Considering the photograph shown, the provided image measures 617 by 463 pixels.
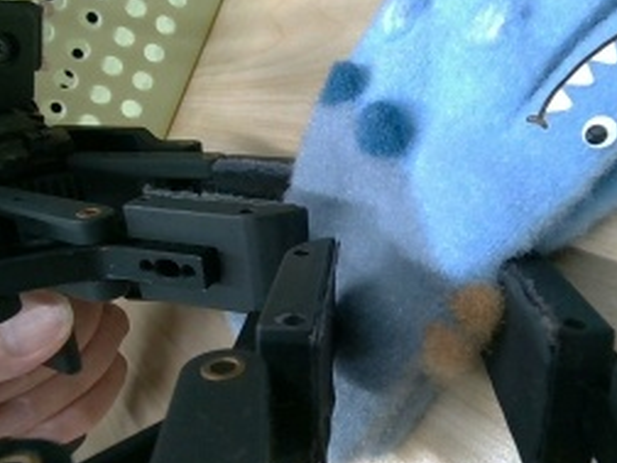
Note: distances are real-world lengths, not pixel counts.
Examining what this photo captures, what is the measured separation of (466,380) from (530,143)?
0.050 m

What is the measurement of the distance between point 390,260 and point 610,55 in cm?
5.7

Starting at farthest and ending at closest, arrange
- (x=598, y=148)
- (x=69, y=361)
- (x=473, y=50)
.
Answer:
(x=69, y=361), (x=473, y=50), (x=598, y=148)

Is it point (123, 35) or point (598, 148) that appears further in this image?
point (123, 35)

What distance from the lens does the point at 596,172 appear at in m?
0.087

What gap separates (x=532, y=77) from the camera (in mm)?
99

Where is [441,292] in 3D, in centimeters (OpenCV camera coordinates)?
(2.6, 1.2, 10.2)

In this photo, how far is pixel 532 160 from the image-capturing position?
9.5cm

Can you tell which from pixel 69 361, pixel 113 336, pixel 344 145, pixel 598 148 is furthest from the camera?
pixel 113 336

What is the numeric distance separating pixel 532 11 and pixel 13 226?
11.8cm

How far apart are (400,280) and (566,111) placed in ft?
0.150

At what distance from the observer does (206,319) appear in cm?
20.3

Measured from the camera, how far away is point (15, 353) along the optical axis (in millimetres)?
138

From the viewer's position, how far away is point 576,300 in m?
0.069

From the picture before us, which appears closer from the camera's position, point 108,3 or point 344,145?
point 344,145

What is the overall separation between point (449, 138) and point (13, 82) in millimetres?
146

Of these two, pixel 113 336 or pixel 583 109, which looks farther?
pixel 113 336

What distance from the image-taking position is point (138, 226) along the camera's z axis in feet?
0.394

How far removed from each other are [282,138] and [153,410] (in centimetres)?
11.9

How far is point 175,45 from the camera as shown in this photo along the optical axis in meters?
0.279

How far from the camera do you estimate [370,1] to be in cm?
17.9

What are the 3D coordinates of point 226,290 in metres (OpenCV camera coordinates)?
(-0.017, 0.013, 0.118)

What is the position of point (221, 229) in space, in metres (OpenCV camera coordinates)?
(-0.018, 0.000, 0.112)
